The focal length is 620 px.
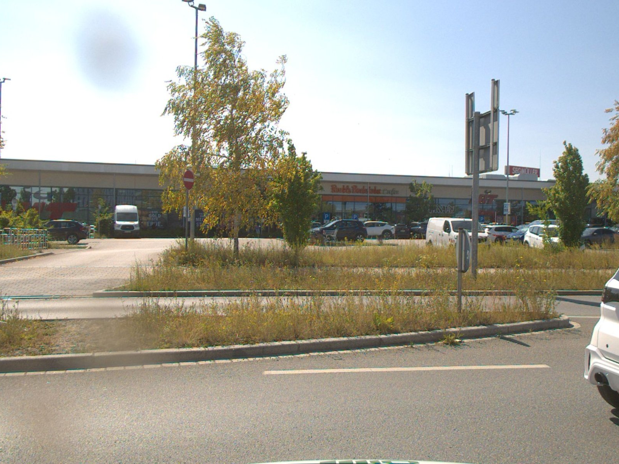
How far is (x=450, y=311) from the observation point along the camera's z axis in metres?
8.54

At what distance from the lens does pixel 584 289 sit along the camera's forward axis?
4349 millimetres

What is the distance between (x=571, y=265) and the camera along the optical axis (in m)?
4.70

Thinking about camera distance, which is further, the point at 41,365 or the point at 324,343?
the point at 324,343

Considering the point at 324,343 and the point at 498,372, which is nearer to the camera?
the point at 498,372

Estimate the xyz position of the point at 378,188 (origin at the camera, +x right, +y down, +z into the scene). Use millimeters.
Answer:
(7866, -4764, 71412)

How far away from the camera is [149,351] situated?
652 cm

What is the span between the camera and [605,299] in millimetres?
4124

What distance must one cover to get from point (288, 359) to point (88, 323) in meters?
3.32

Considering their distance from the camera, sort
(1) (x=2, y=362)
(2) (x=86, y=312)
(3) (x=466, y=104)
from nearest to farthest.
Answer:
(1) (x=2, y=362), (2) (x=86, y=312), (3) (x=466, y=104)

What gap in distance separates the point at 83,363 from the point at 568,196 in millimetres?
26492

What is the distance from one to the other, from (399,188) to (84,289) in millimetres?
60959

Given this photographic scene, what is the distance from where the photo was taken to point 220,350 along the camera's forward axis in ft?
22.2

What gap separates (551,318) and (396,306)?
11.1ft

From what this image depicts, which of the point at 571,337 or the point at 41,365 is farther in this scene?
the point at 41,365

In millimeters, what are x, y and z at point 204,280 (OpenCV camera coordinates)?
(-2295, 998, 13738)

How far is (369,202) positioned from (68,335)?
5981 centimetres

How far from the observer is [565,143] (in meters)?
28.4

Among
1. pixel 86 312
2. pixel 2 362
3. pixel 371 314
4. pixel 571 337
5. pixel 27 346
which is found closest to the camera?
pixel 571 337

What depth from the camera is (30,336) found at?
7179 mm

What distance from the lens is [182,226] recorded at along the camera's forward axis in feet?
215

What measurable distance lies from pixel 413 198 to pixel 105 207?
31.7 m

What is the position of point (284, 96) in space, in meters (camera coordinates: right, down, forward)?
(-0.87, -4.61, 22.28)
